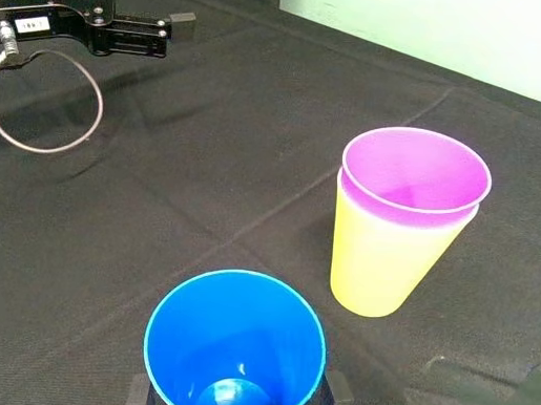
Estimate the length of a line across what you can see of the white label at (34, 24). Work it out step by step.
Actual size ≈ 2.1 cm
Opposite edges: (16, 26), (49, 23)
Size in pixels = sqrt((49 - 16)^2 + (26 - 23)^2) = 33 px
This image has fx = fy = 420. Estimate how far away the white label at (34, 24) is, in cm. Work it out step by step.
Distance = focal length * actual size / size in pixels = 420 * 2.1 / 33 = 26.7 cm
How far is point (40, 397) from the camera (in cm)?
21.9
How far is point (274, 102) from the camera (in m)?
0.411
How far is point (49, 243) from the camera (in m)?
0.293
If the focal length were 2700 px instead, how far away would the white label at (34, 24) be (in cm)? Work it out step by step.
Distance = focal length * actual size / size in pixels = 2700 * 2.1 / 33 = 171.8 cm
